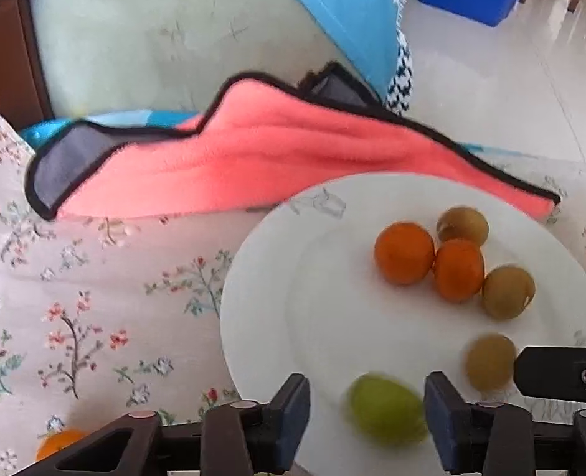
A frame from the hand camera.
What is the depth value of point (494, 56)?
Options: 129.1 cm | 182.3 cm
129.1 cm

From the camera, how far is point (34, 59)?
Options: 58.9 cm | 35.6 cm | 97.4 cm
35.6 cm

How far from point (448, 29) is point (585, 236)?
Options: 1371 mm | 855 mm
1371 mm

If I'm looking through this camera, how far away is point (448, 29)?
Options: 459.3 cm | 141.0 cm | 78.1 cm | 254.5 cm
141.0 cm

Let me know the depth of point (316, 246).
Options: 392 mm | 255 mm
255 mm

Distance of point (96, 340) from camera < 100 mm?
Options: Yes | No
No

